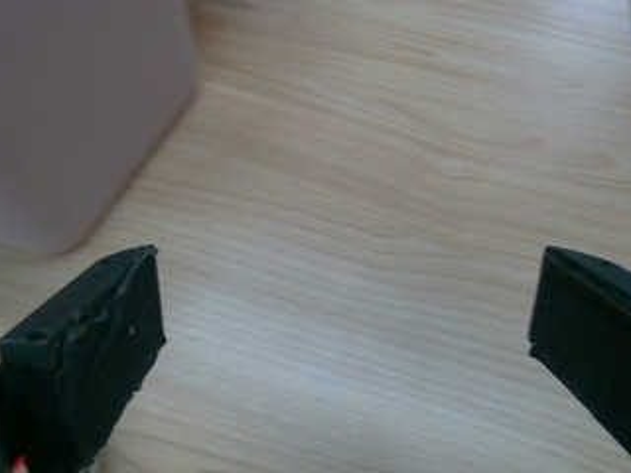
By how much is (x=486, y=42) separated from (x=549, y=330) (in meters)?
0.280

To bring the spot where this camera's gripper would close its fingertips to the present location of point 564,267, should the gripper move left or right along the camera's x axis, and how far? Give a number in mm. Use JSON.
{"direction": "right", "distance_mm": 41}

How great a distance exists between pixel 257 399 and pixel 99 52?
0.526 ft

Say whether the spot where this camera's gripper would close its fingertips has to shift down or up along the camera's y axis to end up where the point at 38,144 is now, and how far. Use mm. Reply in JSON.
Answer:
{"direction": "up", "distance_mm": 42}

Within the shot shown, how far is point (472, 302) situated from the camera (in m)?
0.206

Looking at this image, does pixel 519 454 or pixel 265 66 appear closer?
pixel 519 454

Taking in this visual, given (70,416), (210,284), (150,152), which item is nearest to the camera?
(70,416)

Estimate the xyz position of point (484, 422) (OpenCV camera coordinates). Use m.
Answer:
(0.070, 0.078, 0.179)

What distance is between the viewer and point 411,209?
0.760 ft

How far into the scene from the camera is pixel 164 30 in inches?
8.32

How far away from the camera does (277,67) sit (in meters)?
0.285

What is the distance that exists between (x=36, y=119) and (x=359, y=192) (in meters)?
0.153

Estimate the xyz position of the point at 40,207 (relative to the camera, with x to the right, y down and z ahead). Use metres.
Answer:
(-0.117, -0.012, 0.180)

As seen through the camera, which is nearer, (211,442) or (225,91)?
(211,442)

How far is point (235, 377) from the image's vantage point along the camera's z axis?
184 mm

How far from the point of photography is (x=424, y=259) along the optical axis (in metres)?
0.217

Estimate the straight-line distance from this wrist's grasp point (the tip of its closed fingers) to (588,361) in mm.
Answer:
57

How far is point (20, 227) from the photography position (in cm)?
18.2

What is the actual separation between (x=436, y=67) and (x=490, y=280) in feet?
0.515

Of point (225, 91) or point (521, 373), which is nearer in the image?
point (521, 373)

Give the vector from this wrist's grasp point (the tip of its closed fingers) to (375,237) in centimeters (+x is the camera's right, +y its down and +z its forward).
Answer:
(2.4, -0.6, 10.9)

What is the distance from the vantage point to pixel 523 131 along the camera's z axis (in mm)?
265

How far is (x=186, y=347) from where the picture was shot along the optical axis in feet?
0.621

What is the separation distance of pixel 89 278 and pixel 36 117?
11.7cm

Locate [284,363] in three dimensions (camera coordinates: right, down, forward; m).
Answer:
(-0.013, 0.056, 0.188)

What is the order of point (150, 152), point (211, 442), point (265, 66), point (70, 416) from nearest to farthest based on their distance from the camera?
point (70, 416) → point (211, 442) → point (150, 152) → point (265, 66)
